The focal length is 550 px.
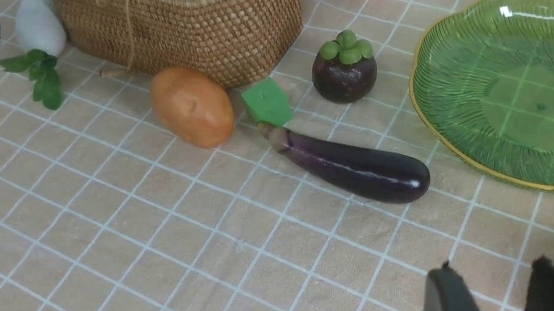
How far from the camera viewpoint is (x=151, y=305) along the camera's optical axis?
0.45 metres

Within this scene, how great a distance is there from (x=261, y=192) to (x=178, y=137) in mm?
114

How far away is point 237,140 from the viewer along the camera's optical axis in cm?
54.7

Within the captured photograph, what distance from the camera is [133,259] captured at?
47.8cm

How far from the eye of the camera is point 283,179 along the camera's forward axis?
51.0cm

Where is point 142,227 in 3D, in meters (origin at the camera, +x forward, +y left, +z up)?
(0.497, 0.122, -0.066)

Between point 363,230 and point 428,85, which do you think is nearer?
point 363,230

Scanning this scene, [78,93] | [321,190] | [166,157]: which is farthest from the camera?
[78,93]

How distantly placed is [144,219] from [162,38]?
0.600 ft

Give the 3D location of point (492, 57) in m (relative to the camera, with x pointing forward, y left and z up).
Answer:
(0.567, -0.221, 0.100)

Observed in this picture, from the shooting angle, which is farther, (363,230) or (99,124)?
(99,124)

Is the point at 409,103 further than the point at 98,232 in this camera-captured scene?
Yes

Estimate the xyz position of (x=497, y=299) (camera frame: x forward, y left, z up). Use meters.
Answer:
(0.416, -0.169, -0.110)

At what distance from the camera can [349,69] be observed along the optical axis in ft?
1.71

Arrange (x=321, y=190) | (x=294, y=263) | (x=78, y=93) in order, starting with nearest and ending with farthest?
1. (x=294, y=263)
2. (x=321, y=190)
3. (x=78, y=93)

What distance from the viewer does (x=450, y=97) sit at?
54.0 cm

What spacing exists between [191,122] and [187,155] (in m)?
0.04

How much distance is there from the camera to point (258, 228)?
0.48 metres

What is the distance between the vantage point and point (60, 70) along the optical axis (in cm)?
64.4

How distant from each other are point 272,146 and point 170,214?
0.11 metres

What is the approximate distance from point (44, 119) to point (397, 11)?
40.9 centimetres

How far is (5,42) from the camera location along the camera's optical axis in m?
0.69

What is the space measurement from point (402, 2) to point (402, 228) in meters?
0.30
